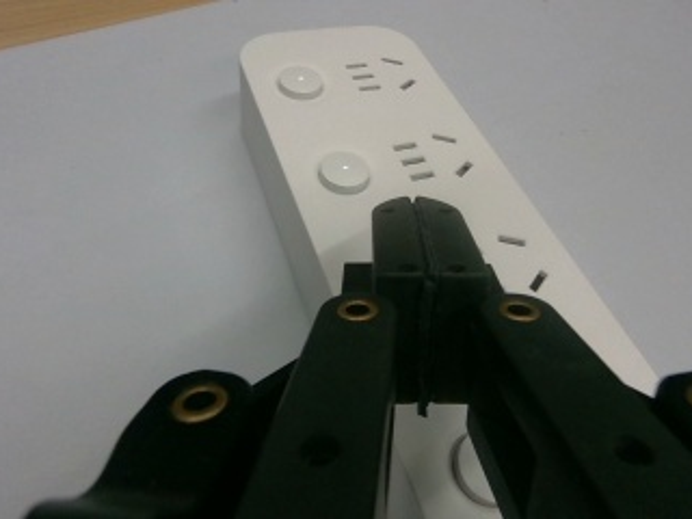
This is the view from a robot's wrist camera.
**How far is the round button at [344, 171] from where the picture was taken?**
13.7 centimeters

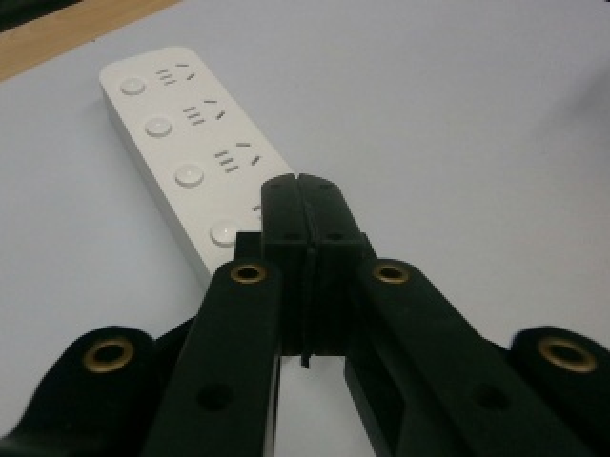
**How far is the strip at [183, 147] from where the picture was taken?**
22.9 centimeters

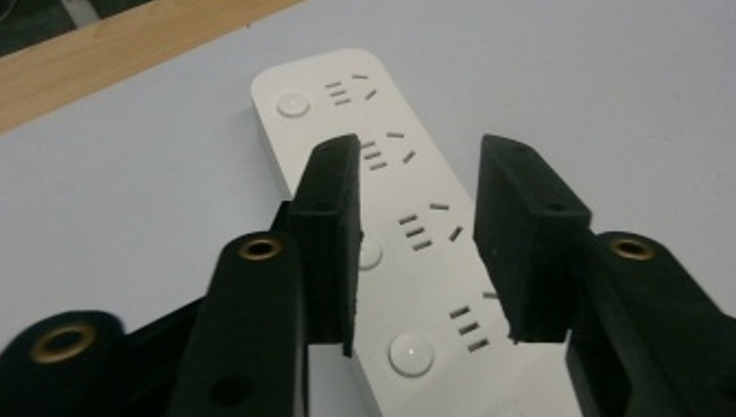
**How far is the strip at [328, 108] from where the picture was taken?**
22.5 centimeters

